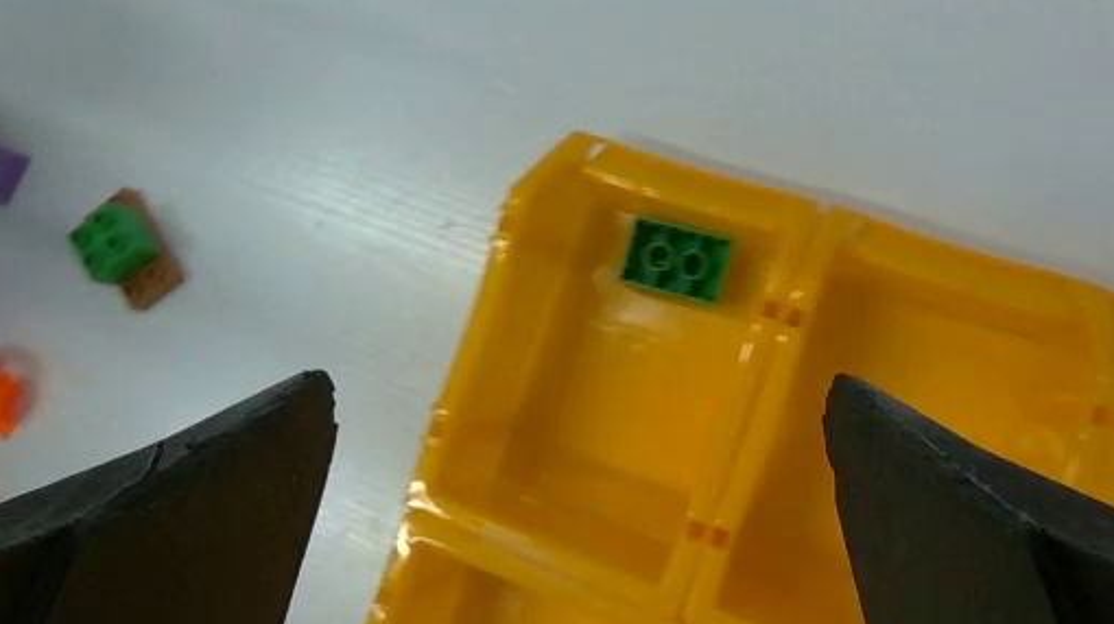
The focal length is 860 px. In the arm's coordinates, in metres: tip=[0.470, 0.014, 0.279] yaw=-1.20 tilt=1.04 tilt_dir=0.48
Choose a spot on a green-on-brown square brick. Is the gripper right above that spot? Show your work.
Green-on-brown square brick: at (116, 243)
Spot straight below the gripper: (706, 414)
Error right in the picture ~ -0.306 m
Error up in the picture ~ 0.089 m
Picture right, in the arm's axes = (cos(yaw), sin(yaw)) = (cos(-1.20), sin(-1.20)) = (0.362, -0.932)
Picture up, in the arm's axes = (-sin(yaw), cos(yaw)) = (0.932, 0.362)
Move = error right * picture right + error up * picture up = -0.306 * (0.362, -0.932) + 0.089 * (0.932, 0.362) = (-0.028, 0.317) m
Goal = tip + move = (0.470, 0.014) + (-0.028, 0.317) = (0.442, 0.331) m
Distance to move = sqrt((-0.028)**2 + 0.317**2) = 0.318 m
Lined up (within 0.02 m)? 0.318 >= 0.02, so no
